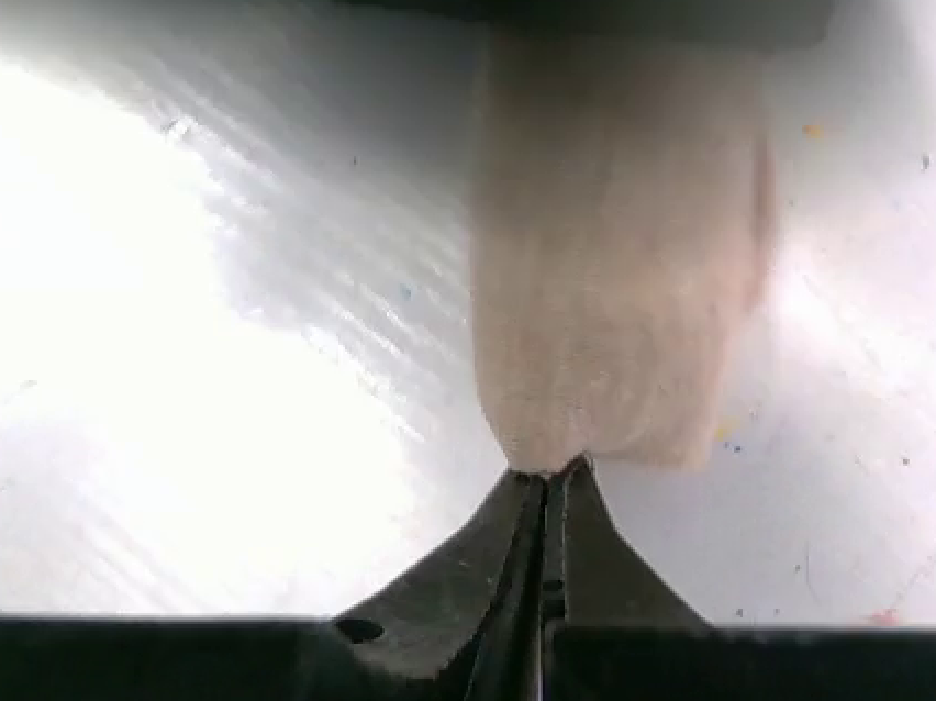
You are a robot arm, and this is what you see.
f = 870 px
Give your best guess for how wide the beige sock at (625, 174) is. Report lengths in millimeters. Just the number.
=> 55
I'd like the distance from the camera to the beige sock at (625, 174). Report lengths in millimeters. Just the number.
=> 160
